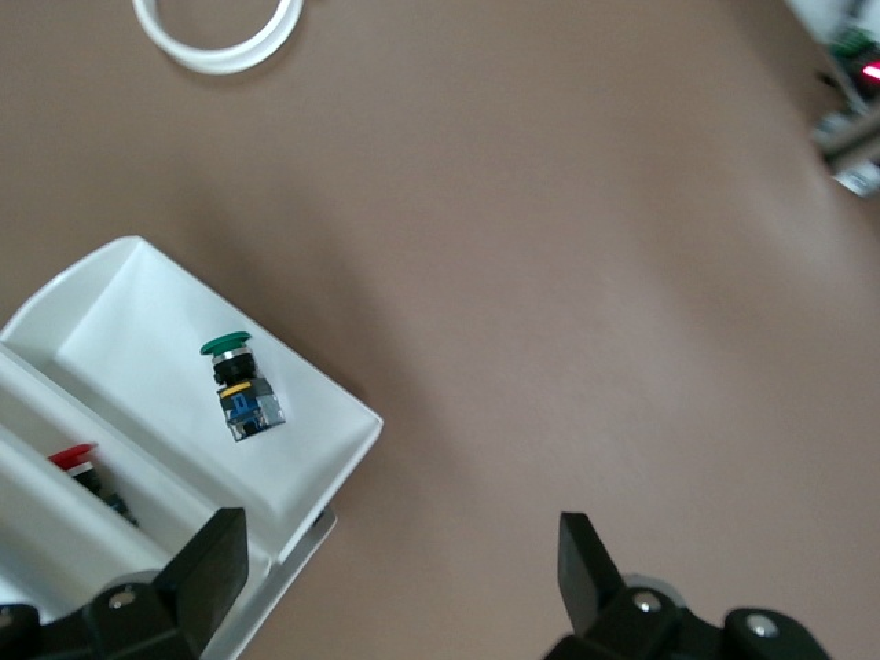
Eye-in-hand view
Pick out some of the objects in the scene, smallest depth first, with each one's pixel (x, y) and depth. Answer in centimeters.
- white plastic bin: [106, 352]; 45.5 cm
- white ring: [255, 50]; 51.5 cm

